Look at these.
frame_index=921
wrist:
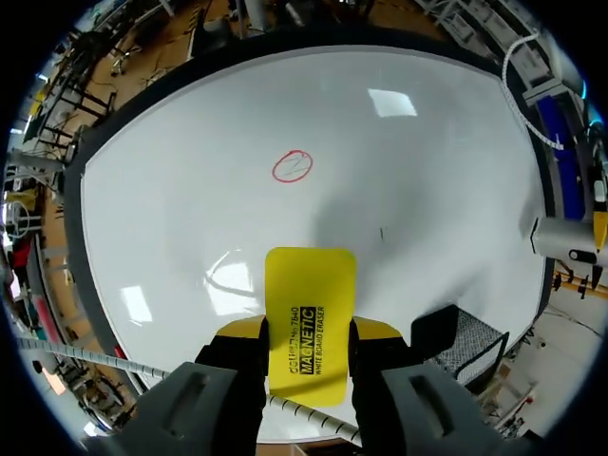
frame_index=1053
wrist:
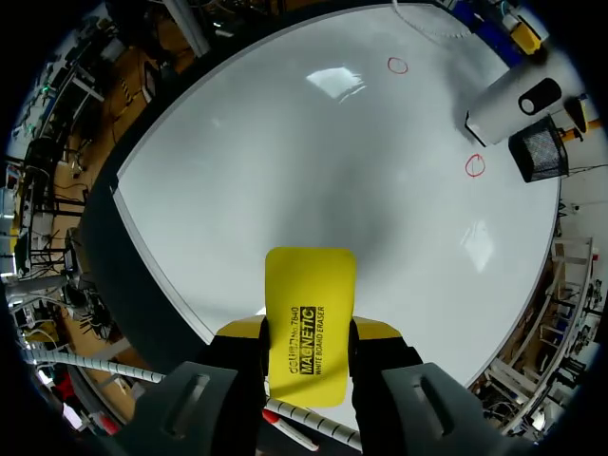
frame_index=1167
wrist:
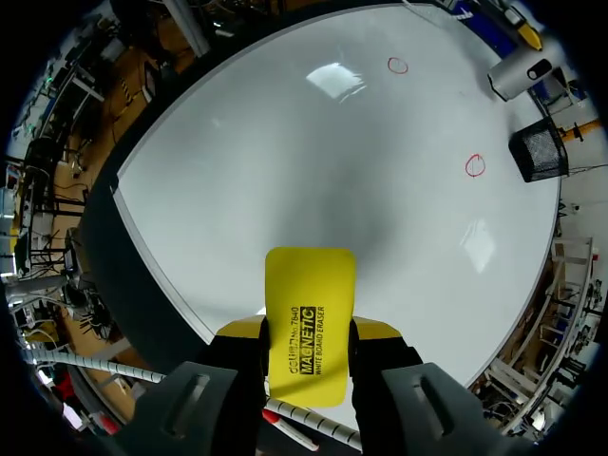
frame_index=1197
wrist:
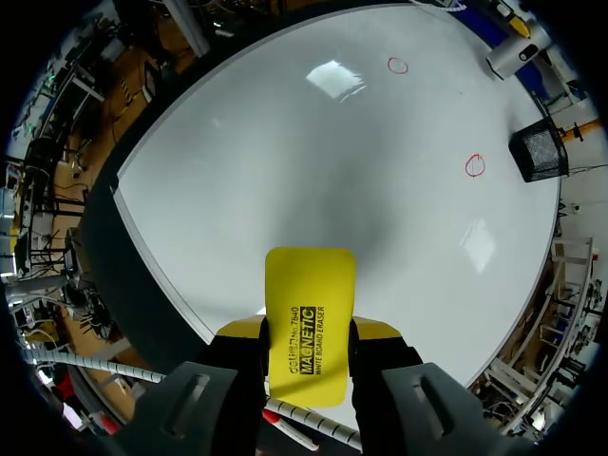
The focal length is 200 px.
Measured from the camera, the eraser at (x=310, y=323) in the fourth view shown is 3.5 in away.
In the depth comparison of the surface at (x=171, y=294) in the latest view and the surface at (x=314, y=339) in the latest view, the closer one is the surface at (x=314, y=339) in the latest view.
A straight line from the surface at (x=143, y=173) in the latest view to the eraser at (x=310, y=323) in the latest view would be 9.5 in long.
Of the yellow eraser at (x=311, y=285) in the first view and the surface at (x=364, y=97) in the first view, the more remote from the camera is the surface at (x=364, y=97) in the first view.
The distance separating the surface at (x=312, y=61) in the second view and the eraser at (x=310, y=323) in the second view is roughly 10.2 in.
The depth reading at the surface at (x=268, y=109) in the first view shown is 6.9 in.
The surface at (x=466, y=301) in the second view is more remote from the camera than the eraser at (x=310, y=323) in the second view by 3.0 in.
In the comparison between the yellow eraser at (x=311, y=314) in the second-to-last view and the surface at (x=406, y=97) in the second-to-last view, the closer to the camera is the yellow eraser at (x=311, y=314) in the second-to-last view.
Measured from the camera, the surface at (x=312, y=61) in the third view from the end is 6.8 in away.
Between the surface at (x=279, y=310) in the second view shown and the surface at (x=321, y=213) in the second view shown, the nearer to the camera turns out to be the surface at (x=279, y=310) in the second view shown.
